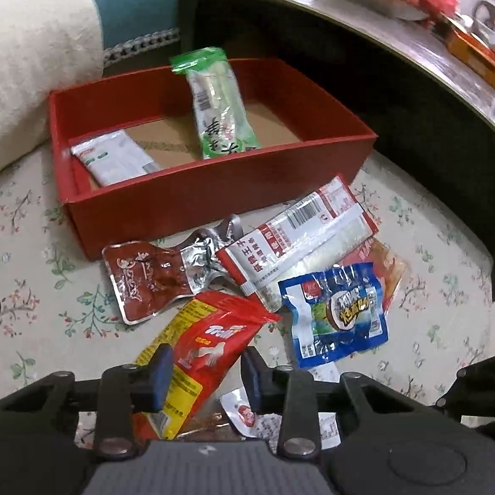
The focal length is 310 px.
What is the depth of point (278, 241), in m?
0.228
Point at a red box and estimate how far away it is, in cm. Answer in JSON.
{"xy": [177, 199], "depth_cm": 22.2}
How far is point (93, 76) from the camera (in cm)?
28.2
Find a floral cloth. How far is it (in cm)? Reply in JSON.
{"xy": [1, 303], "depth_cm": 21.5}
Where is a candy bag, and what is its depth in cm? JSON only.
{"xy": [224, 128], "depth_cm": 28.7}
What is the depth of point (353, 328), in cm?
21.8
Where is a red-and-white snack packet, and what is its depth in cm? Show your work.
Location: (324, 225)
Opposite edges: (277, 215), (318, 270)
Size in the image = sqrt((318 - 277)^2 + (270 - 215)^2) = 69 px
Actual size: about 5.2 cm
Depth = focal length * actual size / size in the image = 310 * 5.2 / 69 = 23.4 cm
